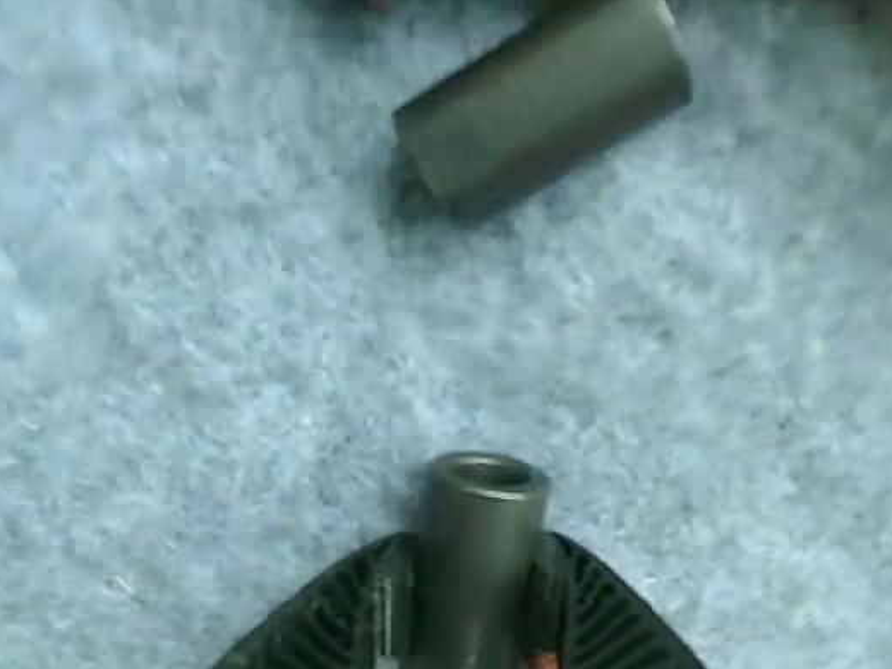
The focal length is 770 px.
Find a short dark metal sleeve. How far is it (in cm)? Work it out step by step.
Pixel: (474, 549)
Endpoints: (414, 572), (526, 591)
Span in pixels = √((526 - 414)² + (591 - 572)²) = 114 px
Real span ≈ 1.6 cm
Distance = focal length × real span / span in pixels = 770 × 1.6 / 114 = 10.8 cm
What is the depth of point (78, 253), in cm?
11.3
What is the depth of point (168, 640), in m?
0.13
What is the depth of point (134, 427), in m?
0.12
